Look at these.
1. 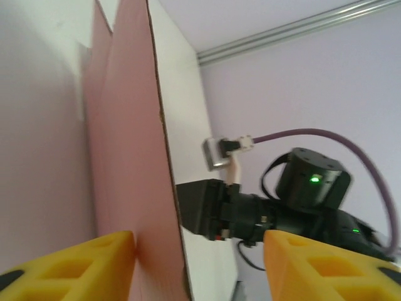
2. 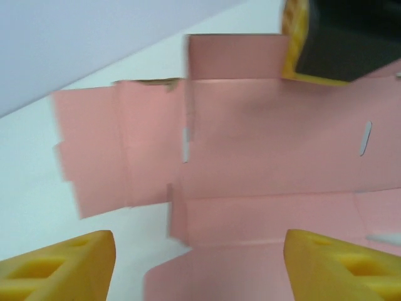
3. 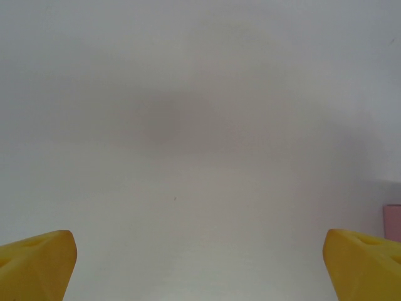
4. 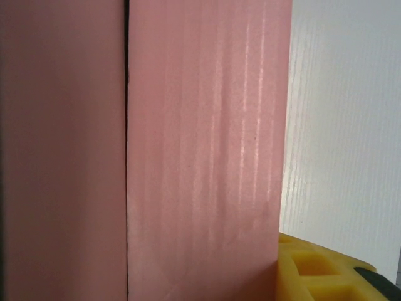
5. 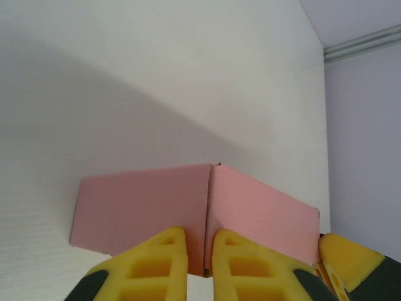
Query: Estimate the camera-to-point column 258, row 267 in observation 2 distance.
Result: 22.1 cm.
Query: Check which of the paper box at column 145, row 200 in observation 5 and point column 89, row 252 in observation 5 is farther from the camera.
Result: Point column 89, row 252 in observation 5.
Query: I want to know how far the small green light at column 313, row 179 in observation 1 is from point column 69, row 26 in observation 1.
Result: 28.9 cm.
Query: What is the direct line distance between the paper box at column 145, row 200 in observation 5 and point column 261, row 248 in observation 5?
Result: 5.3 cm.
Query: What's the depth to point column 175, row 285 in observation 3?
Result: 22.5 cm.
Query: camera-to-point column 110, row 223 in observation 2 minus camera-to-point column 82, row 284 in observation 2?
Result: 21.9 cm.
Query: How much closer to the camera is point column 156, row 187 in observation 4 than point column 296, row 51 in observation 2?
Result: 6.6 cm.
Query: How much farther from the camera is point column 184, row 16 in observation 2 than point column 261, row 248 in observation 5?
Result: 46.4 cm.
